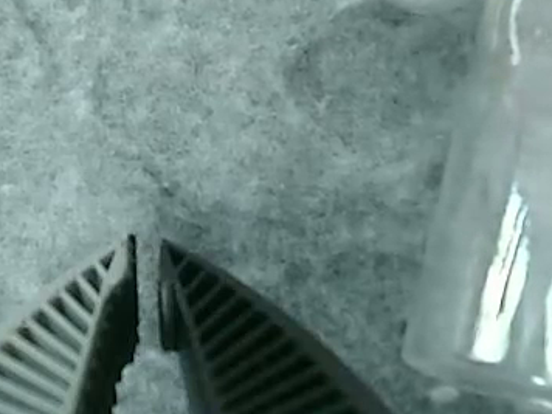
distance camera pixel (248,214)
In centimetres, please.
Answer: 14.5 centimetres or so.
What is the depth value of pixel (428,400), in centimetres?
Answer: About 14.2 centimetres.
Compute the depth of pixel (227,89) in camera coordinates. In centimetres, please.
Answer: Roughly 15.0 centimetres.
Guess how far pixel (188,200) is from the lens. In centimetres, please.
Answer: I'd estimate 14.5 centimetres.
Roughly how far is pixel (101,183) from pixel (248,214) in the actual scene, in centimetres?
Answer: Roughly 3.2 centimetres in a straight line.
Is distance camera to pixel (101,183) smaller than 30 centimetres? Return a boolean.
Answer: True
